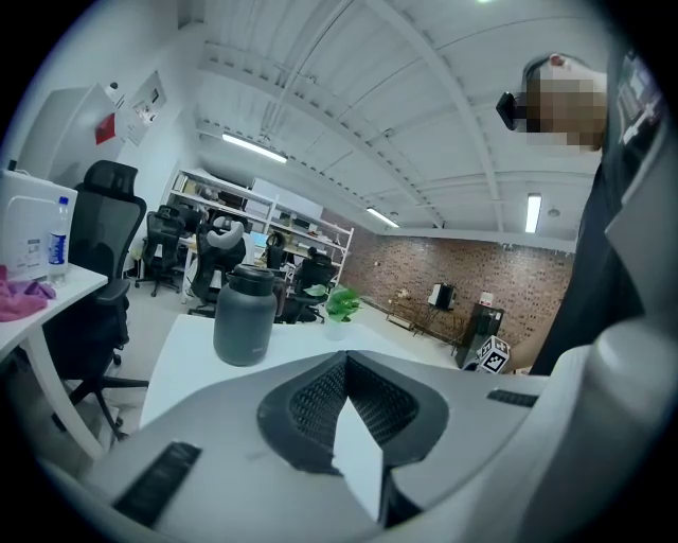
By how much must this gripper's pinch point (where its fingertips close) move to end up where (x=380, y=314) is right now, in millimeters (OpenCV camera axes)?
(1100, 1193, 4111)

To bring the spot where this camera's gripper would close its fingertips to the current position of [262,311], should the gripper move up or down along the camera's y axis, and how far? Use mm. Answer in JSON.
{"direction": "down", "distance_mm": 36}

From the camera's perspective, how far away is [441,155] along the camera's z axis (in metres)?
1.760

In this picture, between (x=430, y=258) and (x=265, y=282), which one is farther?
(x=430, y=258)

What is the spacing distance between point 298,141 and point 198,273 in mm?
2595

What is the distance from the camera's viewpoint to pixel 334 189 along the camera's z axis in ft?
11.560

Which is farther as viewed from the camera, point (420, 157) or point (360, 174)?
point (360, 174)

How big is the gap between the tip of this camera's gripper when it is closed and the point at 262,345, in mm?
313

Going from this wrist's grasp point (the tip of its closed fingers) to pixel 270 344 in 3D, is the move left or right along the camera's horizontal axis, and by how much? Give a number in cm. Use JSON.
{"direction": "left", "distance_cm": 21.6}

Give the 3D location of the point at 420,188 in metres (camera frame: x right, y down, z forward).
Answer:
(1.550, -1.578, 2.735)

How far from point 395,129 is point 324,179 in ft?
6.645

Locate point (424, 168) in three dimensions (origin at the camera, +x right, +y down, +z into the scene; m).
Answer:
(1.361, -1.643, 2.170)

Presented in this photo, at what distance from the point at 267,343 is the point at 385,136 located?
2.626 metres

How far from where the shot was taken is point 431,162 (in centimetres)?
198.5

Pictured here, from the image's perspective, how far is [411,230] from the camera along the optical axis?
444.7 cm

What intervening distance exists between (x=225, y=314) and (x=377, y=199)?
4159 mm

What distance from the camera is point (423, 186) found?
8.662 ft

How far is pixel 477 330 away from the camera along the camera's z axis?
6.521 feet

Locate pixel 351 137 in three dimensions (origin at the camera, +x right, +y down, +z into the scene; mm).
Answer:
(153, -1879, 1897)

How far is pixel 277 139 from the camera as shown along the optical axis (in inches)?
90.67

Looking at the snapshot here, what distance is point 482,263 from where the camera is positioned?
118.58 inches

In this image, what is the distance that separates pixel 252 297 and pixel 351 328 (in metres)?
0.567

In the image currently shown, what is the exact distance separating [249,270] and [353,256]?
18.810 feet

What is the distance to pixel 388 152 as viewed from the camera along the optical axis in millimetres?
2110

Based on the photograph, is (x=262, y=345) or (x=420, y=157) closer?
(x=262, y=345)

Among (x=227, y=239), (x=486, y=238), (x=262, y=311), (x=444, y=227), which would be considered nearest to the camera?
(x=262, y=311)

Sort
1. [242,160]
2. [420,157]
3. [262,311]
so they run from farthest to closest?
[242,160] → [420,157] → [262,311]
